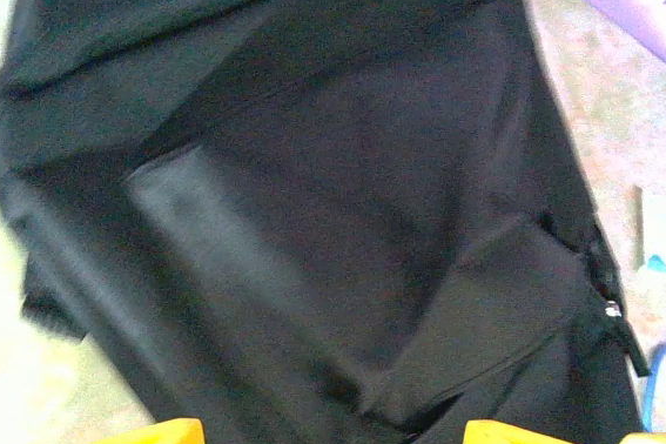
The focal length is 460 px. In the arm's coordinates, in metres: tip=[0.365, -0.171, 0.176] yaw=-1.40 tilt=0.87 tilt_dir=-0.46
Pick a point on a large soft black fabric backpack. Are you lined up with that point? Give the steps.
Large soft black fabric backpack: pixel (305, 202)
Where the gripper would land if it went straight down: (190, 378)
Gap right in the picture ≈ 0.028 m
Gap up in the picture ≈ 0.065 m
Picture right, in the arm's axes = (cos(yaw), sin(yaw)) = (cos(-1.40), sin(-1.40)) = (0.170, -0.985)
Picture up, in the arm's axes = (-sin(yaw), cos(yaw)) = (0.985, 0.170)
Move = gap right × picture right + gap up × picture up = 0.028 × (0.170, -0.985) + 0.065 × (0.985, 0.170) = (0.069, -0.017) m
New position = tip + move = (0.365, -0.171) + (0.069, -0.017) = (0.434, -0.188) m
Distance to move = √(0.069² + (-0.017)²) = 0.071 m
Lined up (within 0.02 m)? 0.071 ≥ 0.02, so no
